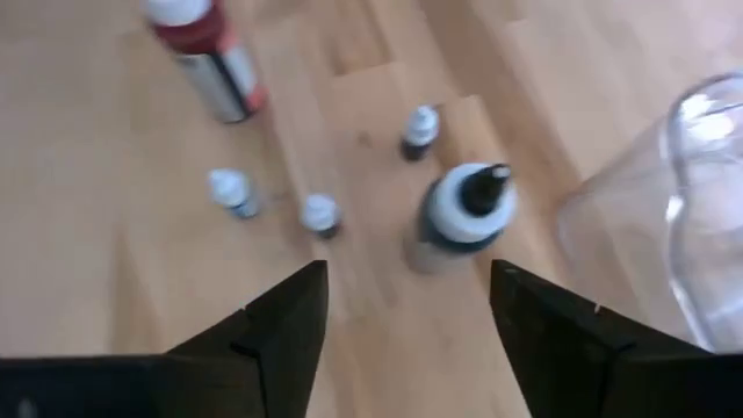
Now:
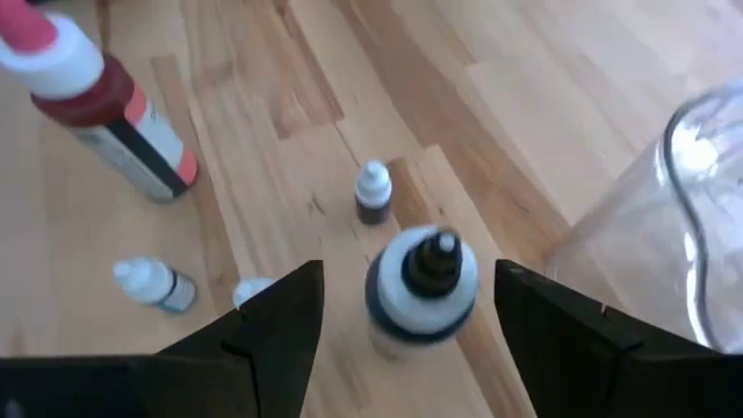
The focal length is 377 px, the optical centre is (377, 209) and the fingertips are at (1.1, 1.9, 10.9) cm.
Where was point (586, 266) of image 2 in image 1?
[591, 217]
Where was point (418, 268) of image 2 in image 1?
[474, 189]
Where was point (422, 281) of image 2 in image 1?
[474, 200]
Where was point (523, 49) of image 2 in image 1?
[565, 9]
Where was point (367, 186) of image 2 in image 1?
[415, 126]
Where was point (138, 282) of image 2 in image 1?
[227, 188]
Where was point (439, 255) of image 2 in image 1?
[493, 180]
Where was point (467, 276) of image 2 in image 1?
[505, 203]
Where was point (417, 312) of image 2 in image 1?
[462, 225]
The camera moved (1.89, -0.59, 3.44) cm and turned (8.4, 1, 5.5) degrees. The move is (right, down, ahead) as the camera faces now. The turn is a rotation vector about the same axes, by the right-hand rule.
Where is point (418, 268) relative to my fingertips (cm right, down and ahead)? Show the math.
Match in image 1: (474, 189)
Lens distortion: small
Without the rotation = (474, 189) rotated by (-8.4, -1, -5.5) degrees = (467, 235)
Shift in x = 467 - 418 = 49 px
Pixels from centre = 467 - 377 = 90 px
Depth = (focal length * move right - pixels from centre * move ahead) / shift = (377 * 1.89 - 90 * 3.44) / 49 = (712.53 - 309.6) / 49 = 402.93 / 49 = 8.2 cm
Right of the camera = (x - centre x) * depth / focal length = (418 - 377) * 8.2 / 377 = 0.9 cm
Down from the camera = (y - centre y) * depth / focal length = (268 - 209) * 8.2 / 377 = 1.3 cm
From the fingertips = (right, down, depth) - fingertips = (0.9, 1.3, 8.2) - (1.1, 1.9, 10.9) = (-0.2, -0.6, -2.7) cm
Between the fingers? maybe
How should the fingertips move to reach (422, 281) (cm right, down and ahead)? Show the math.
Match in image 1: (474, 200)
Lens distortion: small
Without the rotation = (474, 200) rotated by (-8.4, -1, -5.5) degrees = (469, 246)
Shift in x = 469 - 422 = 47 px
Pixels from centre = 469 - 377 = 92 px
Depth = (focal length * move right - pixels from centre * move ahead) / shift = (377 * 1.89 - 92 * 3.44) / 47 = (712.53 - 316.48) / 47 = 396.05 / 47 = 8.4 cm
Right of the camera = (x - centre x) * depth / focal length = (422 - 377) * 8.4 / 377 = 1.0 cm
Down from the camera = (y - centre y) * depth / focal length = (281 - 209) * 8.4 / 377 = 1.6 cm
From the fingertips = (right, down, depth) - fingertips = (1.0, 1.6, 8.4) - (1.1, 1.9, 10.9) = (-0.1, -0.3, -2.5) cm
Between the fingers? maybe
